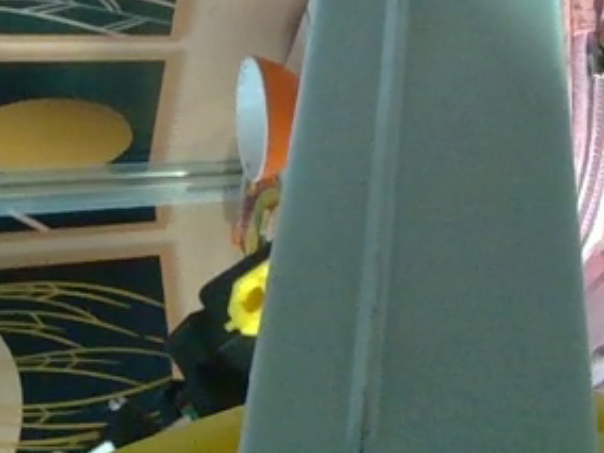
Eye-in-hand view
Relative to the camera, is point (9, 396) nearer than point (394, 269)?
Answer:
No.
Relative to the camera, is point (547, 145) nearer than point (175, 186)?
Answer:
Yes.
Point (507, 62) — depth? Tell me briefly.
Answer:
Approximately 3.0 inches.
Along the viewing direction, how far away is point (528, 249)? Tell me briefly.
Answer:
The depth is 2.7 inches.
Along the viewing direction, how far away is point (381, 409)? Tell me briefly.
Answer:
2.5 inches.
